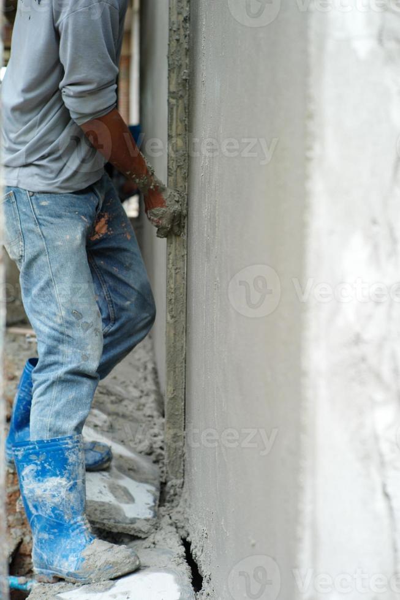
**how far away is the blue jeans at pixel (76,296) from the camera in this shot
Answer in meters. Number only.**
2.43

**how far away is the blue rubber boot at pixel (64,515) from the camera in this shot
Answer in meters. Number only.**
2.39

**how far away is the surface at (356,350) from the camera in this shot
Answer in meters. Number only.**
1.68

